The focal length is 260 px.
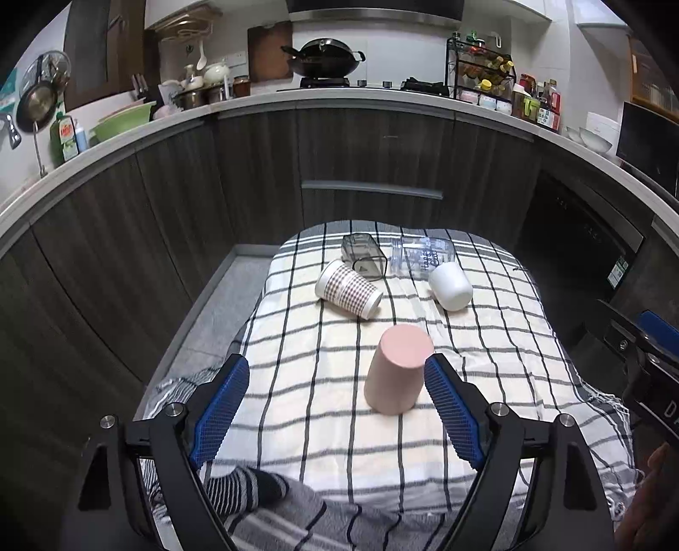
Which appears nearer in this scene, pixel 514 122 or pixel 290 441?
pixel 290 441

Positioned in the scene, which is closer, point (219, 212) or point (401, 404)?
point (401, 404)

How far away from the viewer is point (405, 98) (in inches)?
28.08

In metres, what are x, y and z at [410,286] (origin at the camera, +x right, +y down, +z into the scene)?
(0.138, -0.001, 0.476)

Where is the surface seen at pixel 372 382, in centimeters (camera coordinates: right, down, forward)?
(4.2, 11.0, 28.4)

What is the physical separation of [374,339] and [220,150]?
1.036 metres

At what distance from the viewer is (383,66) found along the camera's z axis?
3.357ft

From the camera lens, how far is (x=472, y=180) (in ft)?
2.913

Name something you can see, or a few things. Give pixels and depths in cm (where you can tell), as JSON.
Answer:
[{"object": "clear bottle", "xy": [422, 254]}, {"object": "pink cup", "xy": [397, 368], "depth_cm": 24.2}, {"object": "white cup", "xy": [450, 286], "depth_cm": 40.2}, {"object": "checked cloth", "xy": [306, 364], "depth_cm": 35.7}, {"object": "checked paper cup", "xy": [348, 290], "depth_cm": 39.6}, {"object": "dark clear container", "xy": [363, 256]}]

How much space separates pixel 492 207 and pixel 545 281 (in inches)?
15.28

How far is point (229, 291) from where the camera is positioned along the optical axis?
45.91 inches

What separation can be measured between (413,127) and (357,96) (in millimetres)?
233

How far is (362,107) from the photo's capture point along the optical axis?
77.6cm

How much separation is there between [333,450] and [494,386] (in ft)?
0.810

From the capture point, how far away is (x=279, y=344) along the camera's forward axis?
0.382 meters

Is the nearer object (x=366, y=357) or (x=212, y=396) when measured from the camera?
(x=212, y=396)

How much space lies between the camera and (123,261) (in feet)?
1.872

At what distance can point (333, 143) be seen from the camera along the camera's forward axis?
0.892 meters
